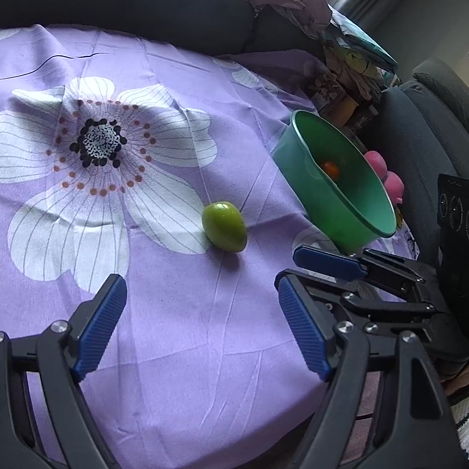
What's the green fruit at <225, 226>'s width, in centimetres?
The green fruit at <225, 226>: about 3.3 cm.
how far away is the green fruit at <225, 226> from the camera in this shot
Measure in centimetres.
The green fruit at <225, 226> sits about 18.7 cm away.
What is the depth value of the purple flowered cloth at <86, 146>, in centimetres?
Around 18.2 cm.
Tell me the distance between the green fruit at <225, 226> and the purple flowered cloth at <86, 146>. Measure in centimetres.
My estimate is 13.4 cm.
